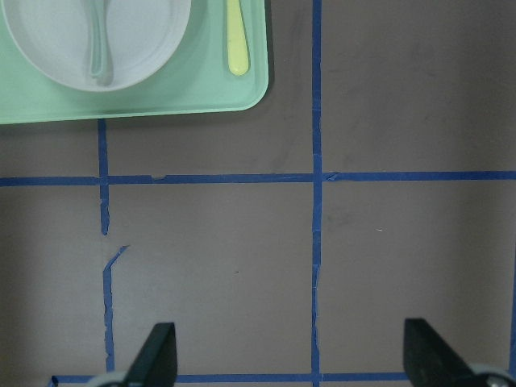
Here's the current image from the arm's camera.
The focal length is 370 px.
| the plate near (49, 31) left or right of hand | left |
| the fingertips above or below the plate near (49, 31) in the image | below |
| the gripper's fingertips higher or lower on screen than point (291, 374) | higher |
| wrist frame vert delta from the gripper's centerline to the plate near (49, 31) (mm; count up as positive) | 209 |
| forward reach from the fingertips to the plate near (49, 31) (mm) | 269 |
